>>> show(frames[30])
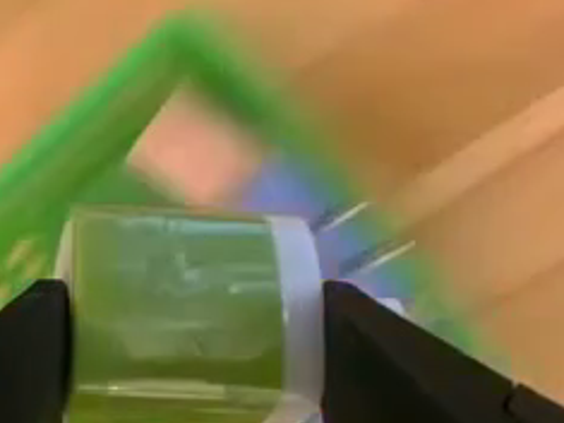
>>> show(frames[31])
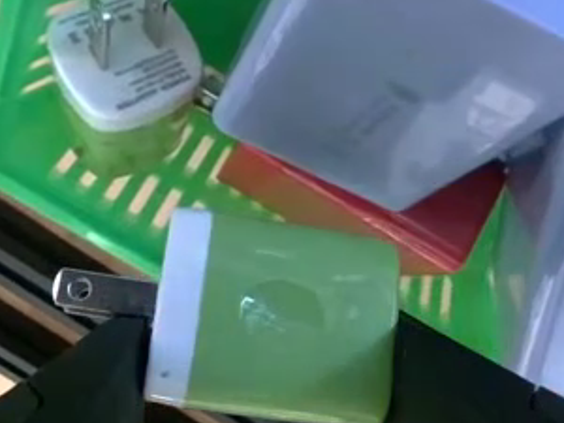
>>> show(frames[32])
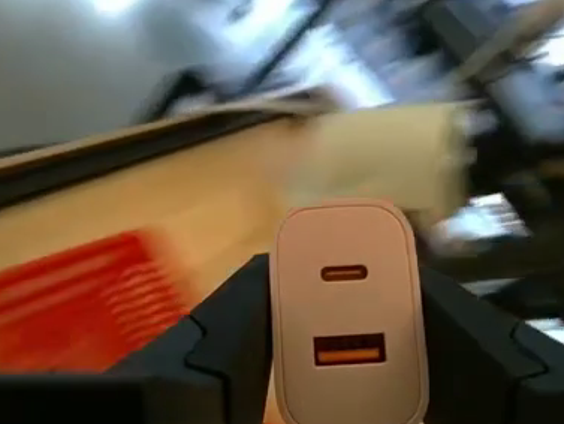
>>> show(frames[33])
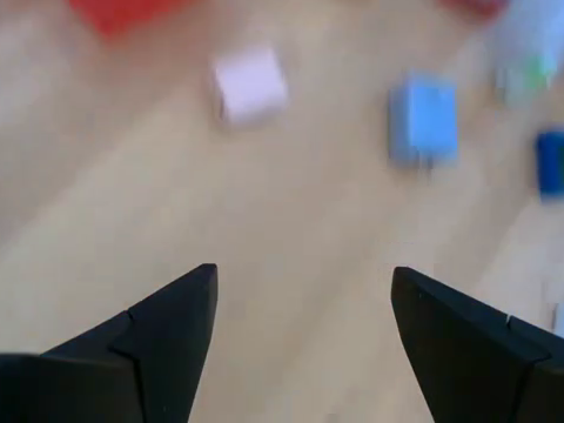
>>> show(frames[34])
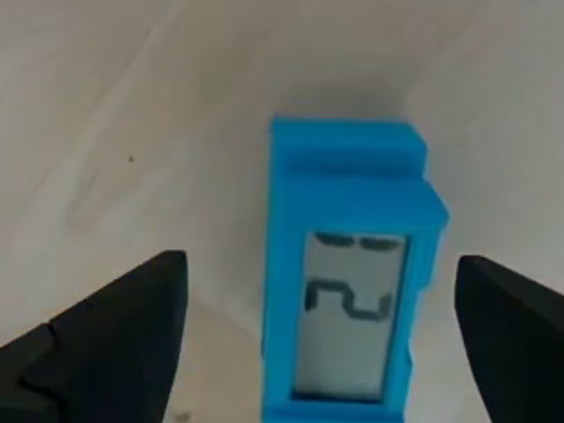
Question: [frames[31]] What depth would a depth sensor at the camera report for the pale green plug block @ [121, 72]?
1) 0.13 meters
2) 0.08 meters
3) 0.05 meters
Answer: 1

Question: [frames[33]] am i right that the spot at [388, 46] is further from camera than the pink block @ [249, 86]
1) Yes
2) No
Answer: 1

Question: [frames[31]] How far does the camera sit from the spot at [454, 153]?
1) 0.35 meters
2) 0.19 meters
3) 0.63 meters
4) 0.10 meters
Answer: 4

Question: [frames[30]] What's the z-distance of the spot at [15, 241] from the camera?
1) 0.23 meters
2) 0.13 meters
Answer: 1

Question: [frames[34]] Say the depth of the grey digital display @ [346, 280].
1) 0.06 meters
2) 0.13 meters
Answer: 2

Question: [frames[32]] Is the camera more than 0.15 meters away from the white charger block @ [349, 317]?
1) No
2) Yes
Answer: 1

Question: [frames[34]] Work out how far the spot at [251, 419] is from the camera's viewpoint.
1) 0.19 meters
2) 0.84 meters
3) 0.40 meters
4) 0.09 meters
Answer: 1

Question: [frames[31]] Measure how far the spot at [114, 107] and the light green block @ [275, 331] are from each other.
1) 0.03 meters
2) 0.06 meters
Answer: 2

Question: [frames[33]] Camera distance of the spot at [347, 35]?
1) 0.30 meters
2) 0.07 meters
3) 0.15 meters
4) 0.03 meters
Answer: 1

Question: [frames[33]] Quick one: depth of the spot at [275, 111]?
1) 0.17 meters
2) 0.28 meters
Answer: 2

